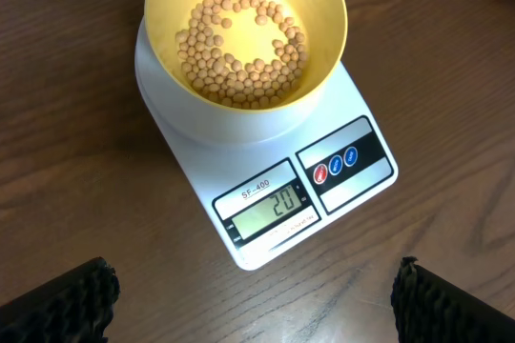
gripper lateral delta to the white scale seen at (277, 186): right: 14mm
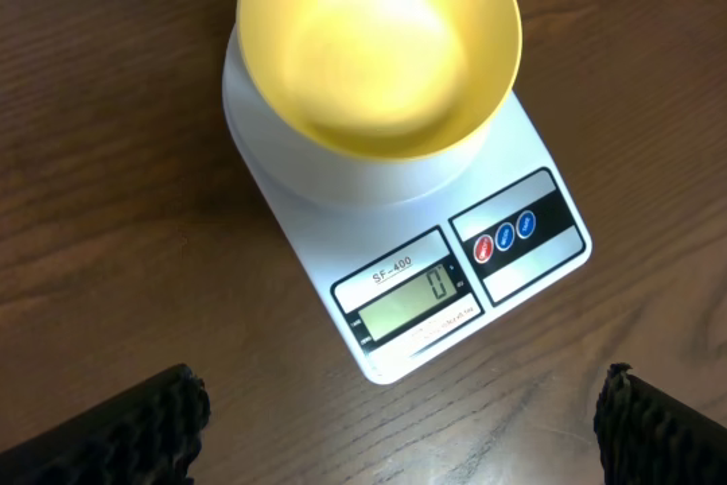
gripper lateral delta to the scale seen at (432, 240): right: 14mm
